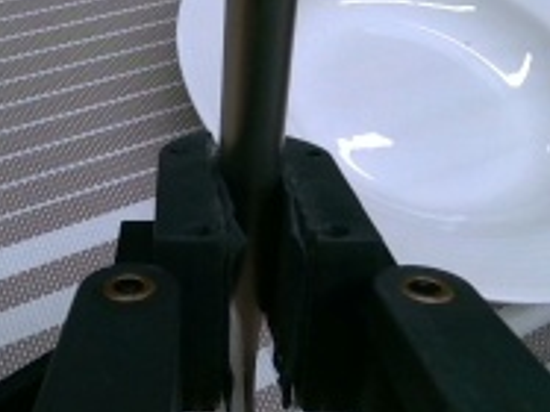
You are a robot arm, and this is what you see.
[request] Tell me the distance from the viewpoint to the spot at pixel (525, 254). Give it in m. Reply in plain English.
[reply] From the lens, the spot at pixel (525, 254) is about 0.226 m away.
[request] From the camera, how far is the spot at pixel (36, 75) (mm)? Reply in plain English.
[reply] The camera is separated from the spot at pixel (36, 75) by 258 mm.
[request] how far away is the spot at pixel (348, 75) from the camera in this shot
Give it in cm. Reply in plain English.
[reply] From where the picture was taken, the spot at pixel (348, 75) is about 28.8 cm away.
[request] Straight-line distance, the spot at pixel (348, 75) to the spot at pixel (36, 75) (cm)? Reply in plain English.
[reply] The vector from the spot at pixel (348, 75) to the spot at pixel (36, 75) has a length of 13.7 cm.
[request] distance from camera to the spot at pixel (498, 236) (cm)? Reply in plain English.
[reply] The estimated depth of the spot at pixel (498, 236) from the camera is 23.5 cm.
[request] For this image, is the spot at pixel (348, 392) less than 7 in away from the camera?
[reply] yes
